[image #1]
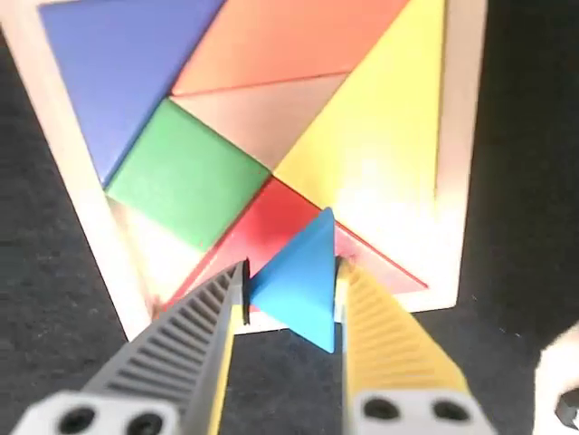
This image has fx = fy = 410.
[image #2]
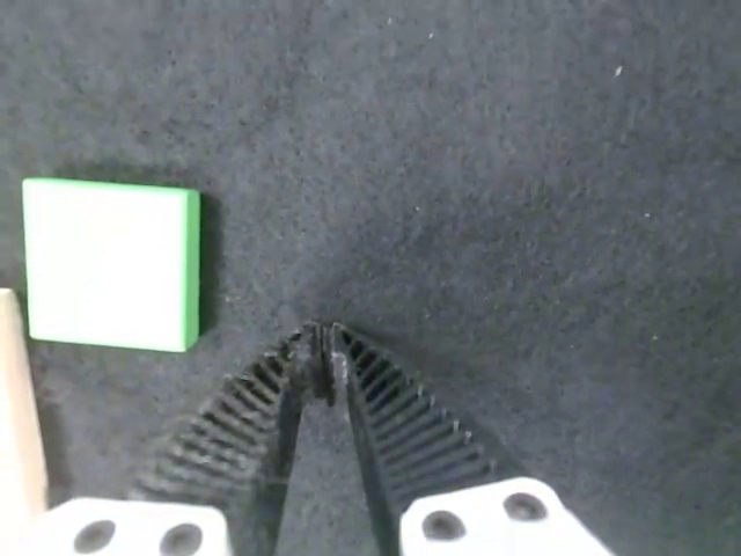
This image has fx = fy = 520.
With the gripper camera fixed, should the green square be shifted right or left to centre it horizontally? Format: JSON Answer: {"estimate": "right"}
